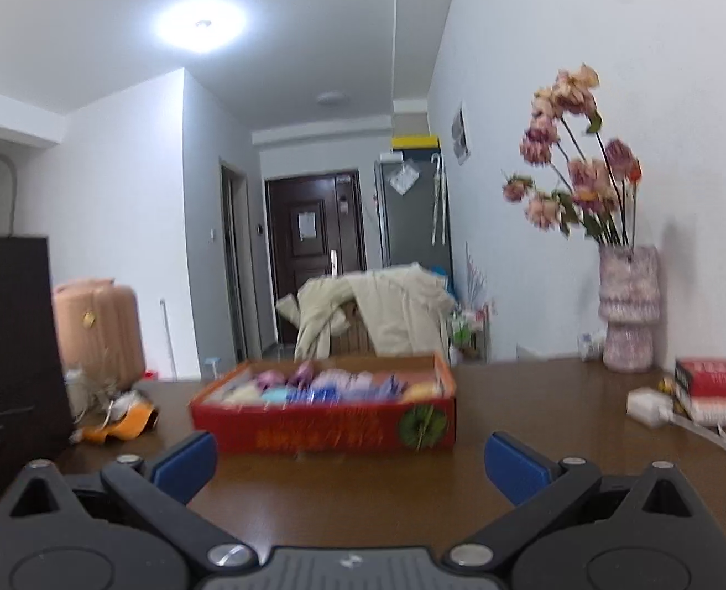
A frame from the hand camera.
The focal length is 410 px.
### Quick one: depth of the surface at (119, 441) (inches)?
Somewhere near 19.7 in.

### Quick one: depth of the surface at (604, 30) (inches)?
Somewhere near 25.8 in.

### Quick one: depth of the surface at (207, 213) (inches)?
Somewhere near 129.2 in.

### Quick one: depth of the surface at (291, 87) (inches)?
Somewhere near 136.7 in.

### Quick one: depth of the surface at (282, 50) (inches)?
Somewhere near 108.1 in.

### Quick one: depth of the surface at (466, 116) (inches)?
Somewhere near 84.8 in.

